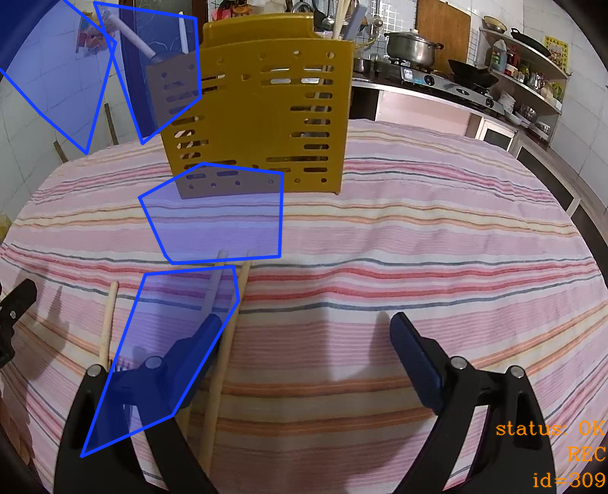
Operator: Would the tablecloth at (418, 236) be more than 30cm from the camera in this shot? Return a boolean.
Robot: false
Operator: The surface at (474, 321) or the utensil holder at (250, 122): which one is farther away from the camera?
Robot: utensil holder at (250, 122)
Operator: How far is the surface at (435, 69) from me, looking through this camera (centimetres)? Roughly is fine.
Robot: 98
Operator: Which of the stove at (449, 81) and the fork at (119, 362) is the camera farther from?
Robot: stove
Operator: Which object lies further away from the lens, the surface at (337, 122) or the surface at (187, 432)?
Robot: surface at (337, 122)
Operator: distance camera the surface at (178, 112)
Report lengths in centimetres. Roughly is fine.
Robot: 14
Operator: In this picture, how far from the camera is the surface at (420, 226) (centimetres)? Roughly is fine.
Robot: 17
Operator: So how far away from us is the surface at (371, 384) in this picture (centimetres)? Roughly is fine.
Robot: 10
